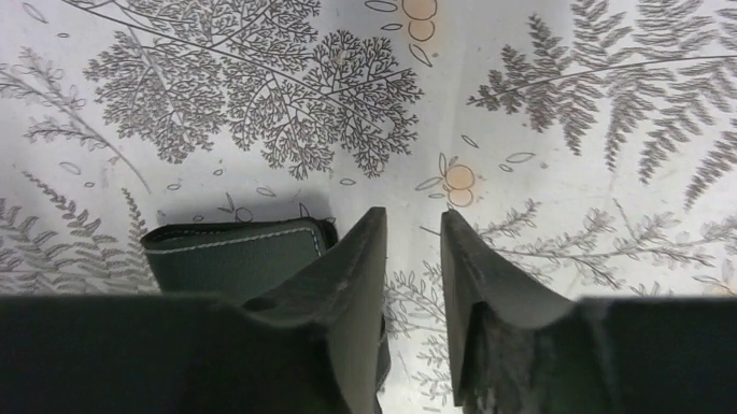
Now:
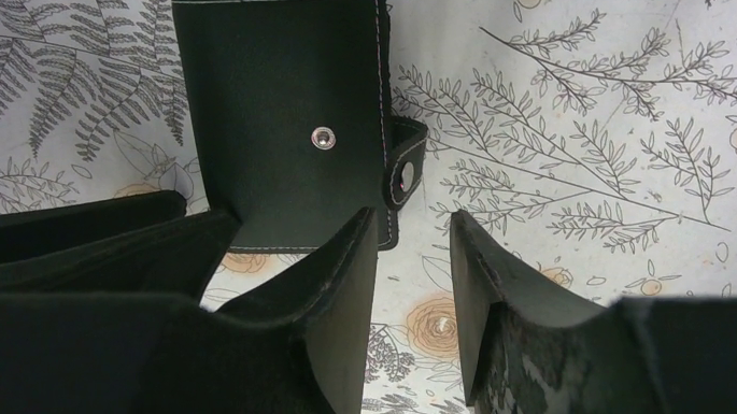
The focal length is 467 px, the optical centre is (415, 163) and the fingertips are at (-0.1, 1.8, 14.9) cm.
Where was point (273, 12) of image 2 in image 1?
[225, 252]
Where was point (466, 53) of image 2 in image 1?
[413, 249]
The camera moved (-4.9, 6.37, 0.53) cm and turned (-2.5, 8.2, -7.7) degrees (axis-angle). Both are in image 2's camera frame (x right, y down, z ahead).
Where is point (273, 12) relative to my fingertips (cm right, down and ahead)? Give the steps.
Match in image 1: (225, 252)
Lens distortion: small
Corrected for the turn = (225, 252) rotated by (2.5, -8.2, 7.7) degrees = (134, 204)
Parallax in y = 204 - 12 = 192 px
Pixels from centre = 204 - 163 = 41 px
Depth = (focal length · move down - pixels from centre · move ahead) / parallax = (467 · 6.37 - 41 · 0.53) / 192 = (2974.79 - 21.73) / 192 = 2953.06 / 192 = 15.4 cm
Right of the camera = (x - centre x) · depth / focal length = (273 - 415) · 15.4 / 467 = -4.7 cm
Down from the camera = (y - centre y) · depth / focal length = (12 - 163) · 15.4 / 467 = -5.0 cm
From the fingertips = (right, down, depth) - fingertips = (-4.7, -5.0, 15.4) - (-0.1, 1.8, 14.9) = (-4.6, -6.8, 0.5) cm
Would the fingertips close on that exact spot? no
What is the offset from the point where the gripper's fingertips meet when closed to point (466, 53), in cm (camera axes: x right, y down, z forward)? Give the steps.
Match in image 1: (413, 249)
Lens distortion: small
Corrected for the turn = (413, 249) rotated by (2.5, -8.2, 7.7) degrees = (336, 224)
Parallax in y = 224 - 53 = 171 px
Pixels from centre = 224 - 163 = 61 px
Depth = (focal length · move down - pixels from centre · move ahead) / parallax = (467 · 6.37 - 61 · 0.53) / 171 = (2974.79 - 32.33) / 171 = 2942.46 / 171 = 17.2 cm
Right of the camera = (x - centre x) · depth / focal length = (466 - 415) · 17.2 / 467 = 1.9 cm
Down from the camera = (y - centre y) · depth / focal length = (53 - 163) · 17.2 / 467 = -4.1 cm
From the fingertips = (right, down, depth) - fingertips = (1.9, -4.1, 17.2) - (-0.1, 1.8, 14.9) = (2.0, -5.9, 2.3) cm
Would the fingertips close on that exact spot? no
